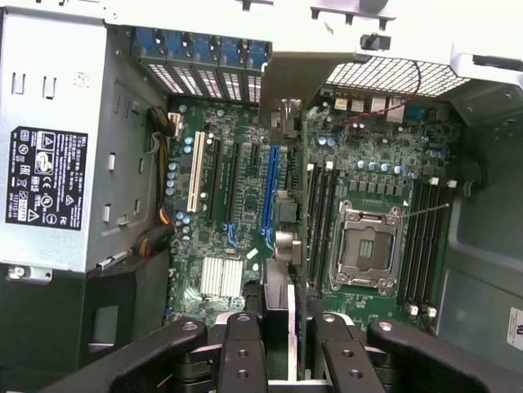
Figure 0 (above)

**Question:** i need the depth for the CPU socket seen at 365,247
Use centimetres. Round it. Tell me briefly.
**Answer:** Its depth is about 36 cm.

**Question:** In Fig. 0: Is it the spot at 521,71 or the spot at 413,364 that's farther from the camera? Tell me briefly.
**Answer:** It's the spot at 521,71.

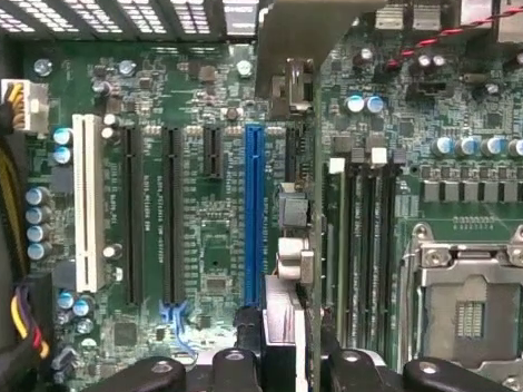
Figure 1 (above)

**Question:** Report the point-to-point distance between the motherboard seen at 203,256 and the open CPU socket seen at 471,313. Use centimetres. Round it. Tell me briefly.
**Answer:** Estimated: 14 cm.

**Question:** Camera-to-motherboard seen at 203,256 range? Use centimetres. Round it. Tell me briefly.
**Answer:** That's 23 cm.

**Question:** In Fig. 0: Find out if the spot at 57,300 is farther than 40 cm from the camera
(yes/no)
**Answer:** No.

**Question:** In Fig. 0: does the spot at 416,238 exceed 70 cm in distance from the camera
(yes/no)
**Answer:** No.

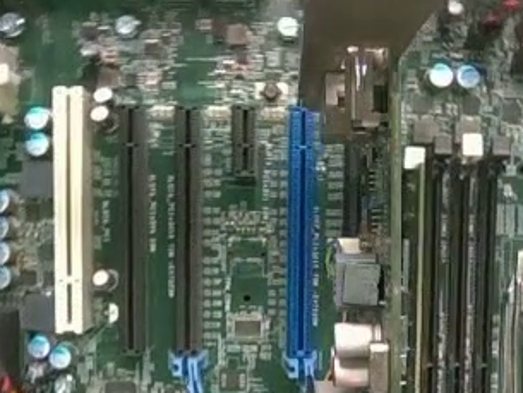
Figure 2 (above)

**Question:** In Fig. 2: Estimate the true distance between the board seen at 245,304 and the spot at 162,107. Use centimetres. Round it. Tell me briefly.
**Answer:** Around 8 cm.

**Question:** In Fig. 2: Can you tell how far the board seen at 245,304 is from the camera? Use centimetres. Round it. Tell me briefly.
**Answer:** Approximately 25 cm.

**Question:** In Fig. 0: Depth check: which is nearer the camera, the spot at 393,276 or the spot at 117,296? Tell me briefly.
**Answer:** Closer: the spot at 117,296

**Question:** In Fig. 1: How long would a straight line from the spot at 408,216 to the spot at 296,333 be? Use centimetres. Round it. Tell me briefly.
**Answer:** My estimate is 13 cm.

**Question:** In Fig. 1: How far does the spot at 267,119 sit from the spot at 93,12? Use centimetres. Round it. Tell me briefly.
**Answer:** Somewhere around 9 cm.

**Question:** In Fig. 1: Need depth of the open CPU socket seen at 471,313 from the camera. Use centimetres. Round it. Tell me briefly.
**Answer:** 23 cm, roughly.

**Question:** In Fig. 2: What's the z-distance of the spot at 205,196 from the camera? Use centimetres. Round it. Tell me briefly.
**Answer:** Depth: 25 cm.

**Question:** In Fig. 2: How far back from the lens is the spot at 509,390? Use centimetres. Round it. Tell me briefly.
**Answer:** That's 24 cm.

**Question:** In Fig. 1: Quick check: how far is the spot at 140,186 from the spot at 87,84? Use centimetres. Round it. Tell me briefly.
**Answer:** About 6 cm, straight-line.

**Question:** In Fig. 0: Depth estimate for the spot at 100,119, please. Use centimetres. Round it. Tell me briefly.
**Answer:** Its depth is about 21 cm.

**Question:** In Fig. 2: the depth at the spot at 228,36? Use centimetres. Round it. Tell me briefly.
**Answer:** 25 cm.

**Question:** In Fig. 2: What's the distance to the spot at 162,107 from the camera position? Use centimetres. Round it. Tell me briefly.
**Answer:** Its depth is about 25 cm.

